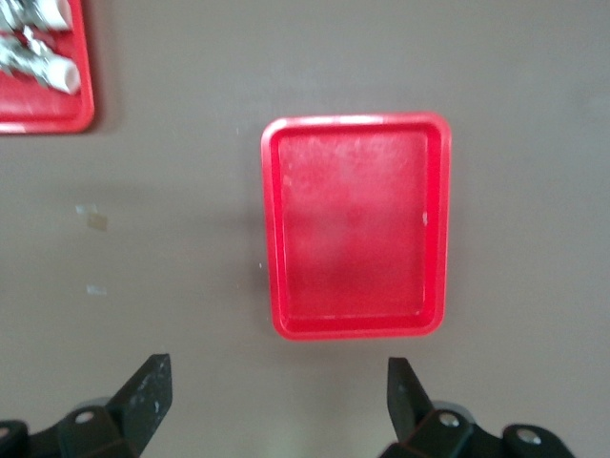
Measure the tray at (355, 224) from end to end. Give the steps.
Physical size ≈ 33.0 cm
Edges: (355, 114), (363, 337)
Size in the image = √((363 - 355)² + (337 - 114)²) = 223 px
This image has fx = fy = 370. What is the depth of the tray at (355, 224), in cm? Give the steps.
Distance = focal length × physical size / size in the image = 370 × 33.0 / 223 = 54.8 cm
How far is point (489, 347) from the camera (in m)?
0.604
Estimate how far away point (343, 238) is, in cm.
56.6
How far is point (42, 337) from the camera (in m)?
0.604
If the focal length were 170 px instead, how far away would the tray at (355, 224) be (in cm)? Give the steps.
Distance = focal length × physical size / size in the image = 170 × 33.0 / 223 = 25.2 cm
